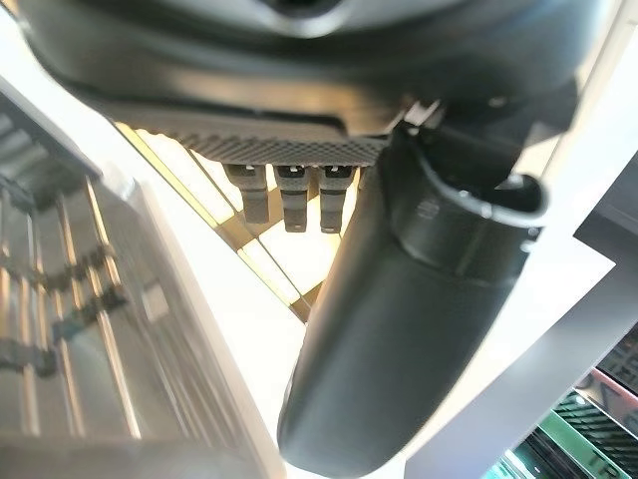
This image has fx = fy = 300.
[request] Order the spot at pixel [402, 214] and the spot at pixel [57, 455] by distance to the camera: which is closest?
[reply] the spot at pixel [402, 214]
[request] If I drew a straight line from the spot at pixel [431, 327] to the spot at pixel [430, 372], how long would it be, in mm?
[reply] 13 millimetres
[request] Okay, the spot at pixel [452, 47] versus the spot at pixel [430, 372]: which one's closer to the camera?
[reply] the spot at pixel [452, 47]
[request] how about the spot at pixel [421, 360], is it farther than 39 millimetres from the camera
[reply] yes
[request] The spot at pixel [451, 84] — depth, in mm?
[reply] 46 millimetres
[request] distance camera the spot at pixel [431, 327]
Use mm.
[reply] 58 millimetres
[request] Measure the straight-line distance from the spot at pixel [402, 214] to the spot at pixel [452, 47]. Use mm.
[reply] 24 millimetres
[request] Not the pixel distance, the real one: how far is the spot at pixel [57, 455] from the spot at pixel [451, 84], in mm?
[reply] 162 millimetres
